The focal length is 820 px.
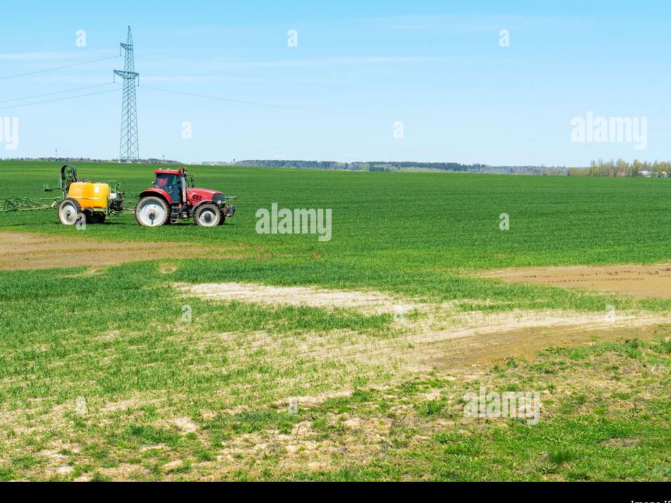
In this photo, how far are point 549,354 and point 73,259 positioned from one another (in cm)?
1791

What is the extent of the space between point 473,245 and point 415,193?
46.2 metres

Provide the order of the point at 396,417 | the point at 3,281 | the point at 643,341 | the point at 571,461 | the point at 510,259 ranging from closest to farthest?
the point at 571,461, the point at 396,417, the point at 643,341, the point at 3,281, the point at 510,259

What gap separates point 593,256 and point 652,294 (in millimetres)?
8190

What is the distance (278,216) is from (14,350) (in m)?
34.3

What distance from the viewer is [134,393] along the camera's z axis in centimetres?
1138

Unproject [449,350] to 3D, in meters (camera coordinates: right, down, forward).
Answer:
(1.97, 1.72, 14.31)

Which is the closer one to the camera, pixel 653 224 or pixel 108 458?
pixel 108 458

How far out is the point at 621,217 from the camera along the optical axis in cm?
4848

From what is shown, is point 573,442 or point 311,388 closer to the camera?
point 573,442

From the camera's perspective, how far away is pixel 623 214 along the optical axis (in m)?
51.1

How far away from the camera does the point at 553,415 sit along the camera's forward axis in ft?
34.8

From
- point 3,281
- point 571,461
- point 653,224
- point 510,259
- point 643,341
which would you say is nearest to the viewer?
point 571,461

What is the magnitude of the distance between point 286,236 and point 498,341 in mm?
20655

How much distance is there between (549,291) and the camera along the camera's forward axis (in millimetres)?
20874

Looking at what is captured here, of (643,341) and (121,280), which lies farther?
(121,280)

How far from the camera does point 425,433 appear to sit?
990cm

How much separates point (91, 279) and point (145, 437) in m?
13.1

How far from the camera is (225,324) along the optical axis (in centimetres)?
1621

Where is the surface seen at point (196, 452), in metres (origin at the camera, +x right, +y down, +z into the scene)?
(-1.55, 2.25, 9.12)

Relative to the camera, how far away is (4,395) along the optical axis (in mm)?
10992

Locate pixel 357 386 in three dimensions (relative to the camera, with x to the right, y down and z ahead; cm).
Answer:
(32, 197, 1197)

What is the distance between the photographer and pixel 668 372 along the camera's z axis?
1279 cm
